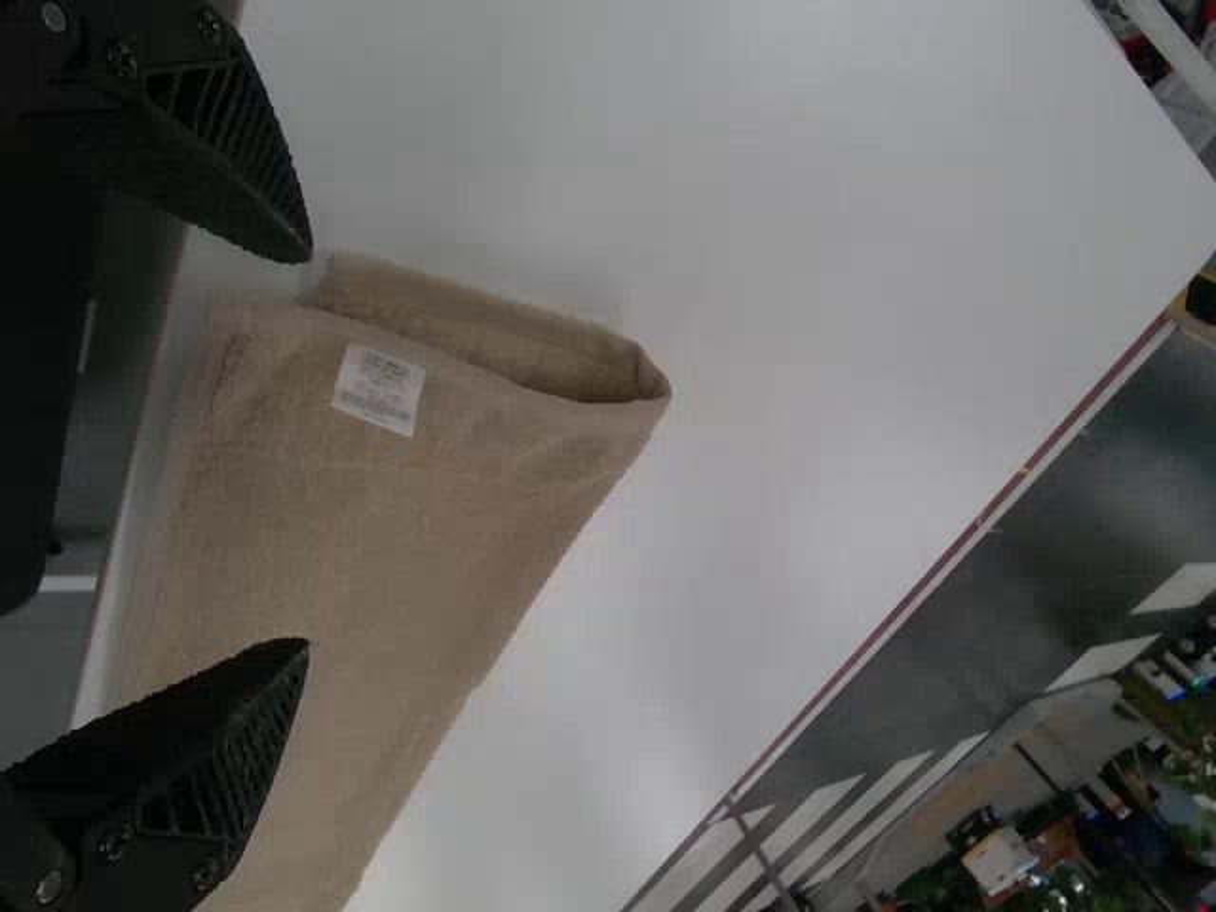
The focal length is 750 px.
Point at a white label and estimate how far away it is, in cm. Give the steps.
Pixel: (377, 388)
Edge pixels: (338, 375), (419, 402)
Size in the image = sqrt((419 - 338)**2 + (402 - 375)**2) = 85 px
True size ~ 2.9 cm
Distance from the camera = focal length * true size / size in the image = 750 * 2.9 / 85 = 25.6 cm
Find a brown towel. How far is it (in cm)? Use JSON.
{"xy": [377, 542], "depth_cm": 30.2}
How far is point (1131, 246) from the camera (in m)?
0.453
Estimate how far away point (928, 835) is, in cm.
769.6
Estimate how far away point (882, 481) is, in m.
0.502
